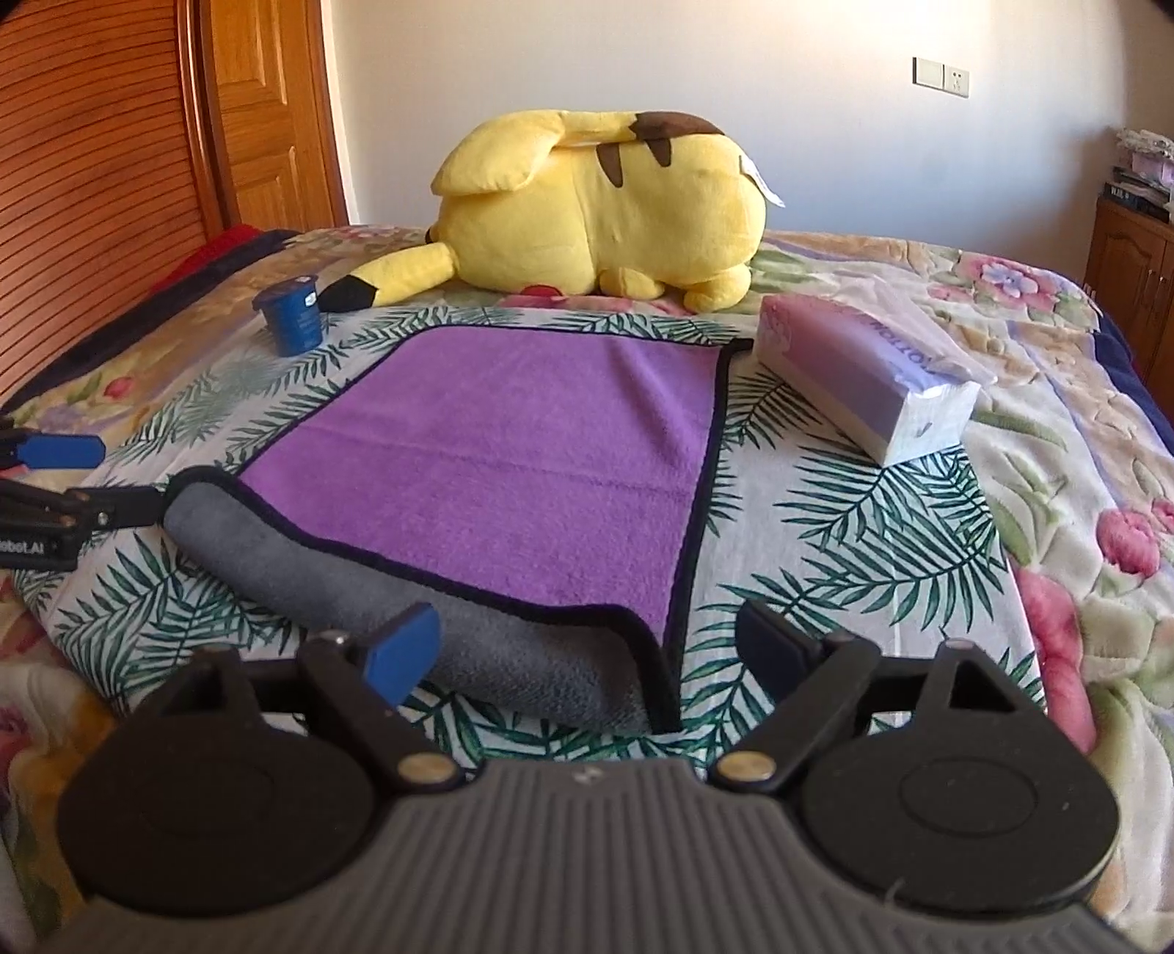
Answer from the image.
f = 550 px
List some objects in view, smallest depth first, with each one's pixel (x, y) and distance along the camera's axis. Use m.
1. tissue pack: [880, 385], 0.279 m
2. purple and gray towel: [547, 491], 0.284 m
3. blue plastic cup: [290, 309], 0.433 m
4. yellow plush toy: [633, 205], 0.515 m
5. wooden door: [308, 81], 1.242 m

